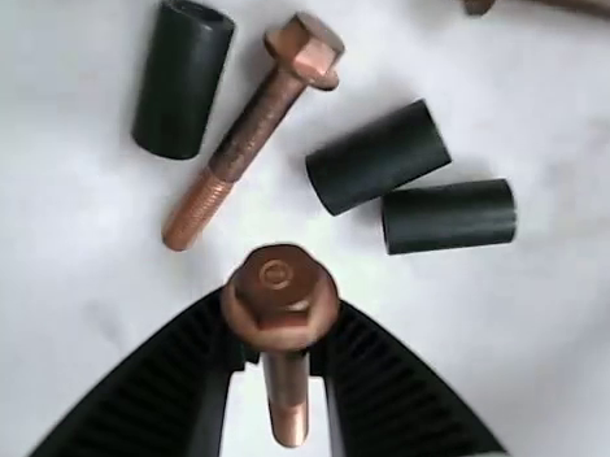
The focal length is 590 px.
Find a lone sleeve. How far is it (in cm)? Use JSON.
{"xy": [182, 75], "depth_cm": 13.4}
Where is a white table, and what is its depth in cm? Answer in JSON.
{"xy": [7, 295], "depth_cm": 19.5}
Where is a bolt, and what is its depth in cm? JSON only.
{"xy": [277, 303], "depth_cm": 10.9}
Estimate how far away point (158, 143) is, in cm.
14.1
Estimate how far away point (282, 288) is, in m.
0.111
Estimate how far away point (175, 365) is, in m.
0.105
